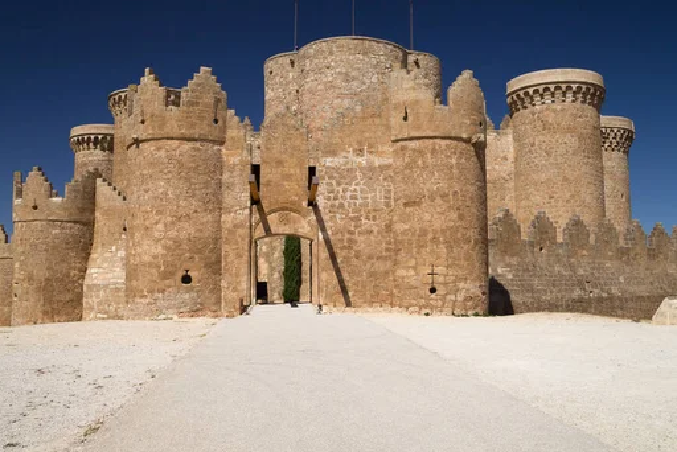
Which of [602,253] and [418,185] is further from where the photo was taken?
[602,253]

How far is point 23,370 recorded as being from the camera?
8019 mm

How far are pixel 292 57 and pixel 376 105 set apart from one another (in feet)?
21.8

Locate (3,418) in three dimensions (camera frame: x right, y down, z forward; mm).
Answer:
(-2878, 1652, 5547)

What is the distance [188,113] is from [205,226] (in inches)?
118

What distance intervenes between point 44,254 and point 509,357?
16.3m

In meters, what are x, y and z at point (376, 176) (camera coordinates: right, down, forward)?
(1.01, -1.33, 17.07)

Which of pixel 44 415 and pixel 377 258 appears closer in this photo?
pixel 44 415

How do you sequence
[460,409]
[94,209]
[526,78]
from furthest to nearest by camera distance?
[526,78] → [94,209] → [460,409]

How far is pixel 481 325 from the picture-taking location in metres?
13.3

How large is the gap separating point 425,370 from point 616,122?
89.7 ft

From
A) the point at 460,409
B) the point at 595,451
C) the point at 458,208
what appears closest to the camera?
the point at 595,451

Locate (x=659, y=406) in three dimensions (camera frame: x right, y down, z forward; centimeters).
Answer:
(287, 162, 569)

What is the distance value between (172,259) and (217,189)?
2.15 meters

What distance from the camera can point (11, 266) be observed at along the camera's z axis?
24.5 meters

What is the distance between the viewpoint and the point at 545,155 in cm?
2564

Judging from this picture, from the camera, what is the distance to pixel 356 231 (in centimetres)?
1695

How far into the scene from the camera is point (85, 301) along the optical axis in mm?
19347

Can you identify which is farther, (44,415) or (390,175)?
(390,175)

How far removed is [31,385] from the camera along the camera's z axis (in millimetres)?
7013

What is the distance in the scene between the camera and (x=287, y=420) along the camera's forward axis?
5.32 metres

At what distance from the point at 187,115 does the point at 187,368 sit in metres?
10.3

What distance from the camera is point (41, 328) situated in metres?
14.6
